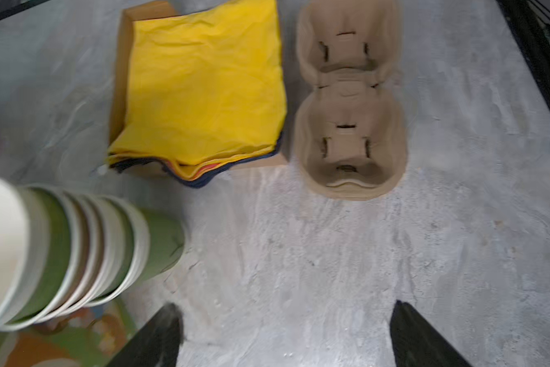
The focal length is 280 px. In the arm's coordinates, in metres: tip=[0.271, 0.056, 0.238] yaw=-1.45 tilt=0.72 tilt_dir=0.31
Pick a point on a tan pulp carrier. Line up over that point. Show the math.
Tan pulp carrier: at (348, 92)
Spot straight below the gripper: (314, 261)
Offset right in the image ≈ 0.042 m
Offset up in the image ≈ 0.166 m
Image right, in the arm's axes = (cos(yaw), sin(yaw)) = (cos(-1.45), sin(-1.45)) = (0.121, -0.993)
Image up, in the arm's axes = (-sin(yaw), cos(yaw)) = (0.993, 0.121)
Move = offset right × image right + offset up × image up = 0.042 × (0.121, -0.993) + 0.166 × (0.993, 0.121) = (0.170, -0.022) m
New position = tip + move = (0.271, 0.056) + (0.170, -0.022) = (0.441, 0.034) m
Length of the move = √(0.170² + (-0.022)²) = 0.171 m
Already lined up (within 0.02 m)? 0.171 ≥ 0.02, so no
